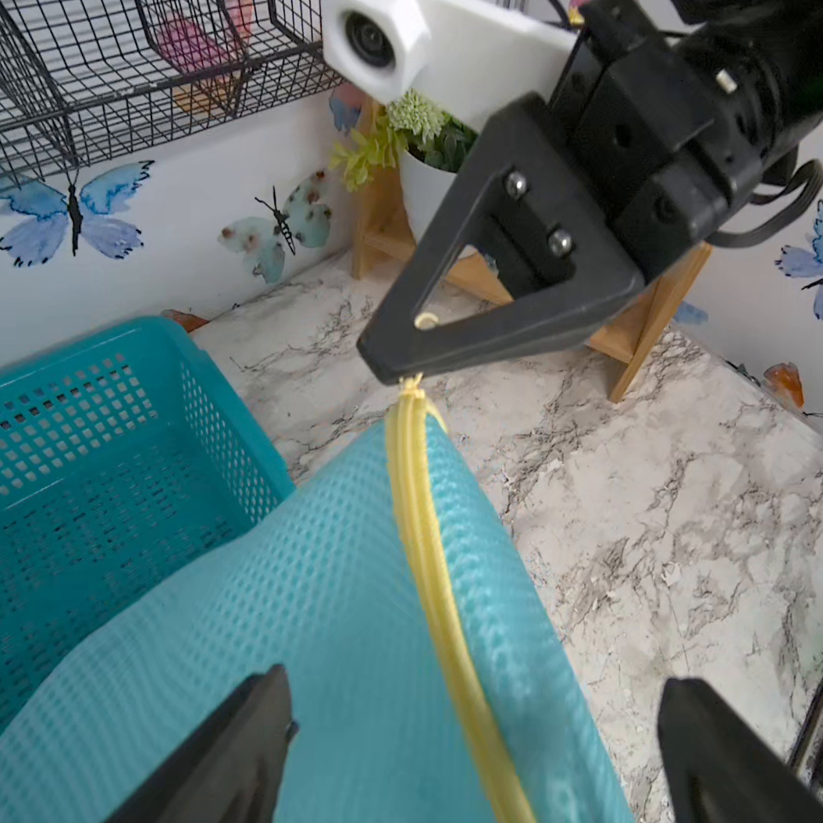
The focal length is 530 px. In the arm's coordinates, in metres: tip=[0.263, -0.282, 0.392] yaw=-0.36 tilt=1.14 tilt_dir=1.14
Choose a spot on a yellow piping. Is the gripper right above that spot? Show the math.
Yellow piping: pixel (439, 600)
Going straight down, the gripper lands at: (463, 714)
Gap right in the image: about -0.006 m
Gap up in the image: about 0.020 m
Image right, in the arm's axes = (cos(yaw), sin(yaw)) = (cos(-0.36), sin(-0.36)) = (0.936, -0.352)
Image up, in the arm's axes = (-sin(yaw), cos(yaw)) = (0.352, 0.936)
Move = gap right * image right + gap up * image up = -0.006 * (0.936, -0.352) + 0.020 * (0.352, 0.936) = (0.001, 0.021) m
Target = tip + move = (0.263, -0.282) + (0.001, 0.021) = (0.264, -0.261) m
Distance to move = sqrt(0.001^2 + 0.021^2) = 0.021 m
Lined up (within 0.02 m)? 0.021 >= 0.02, so no
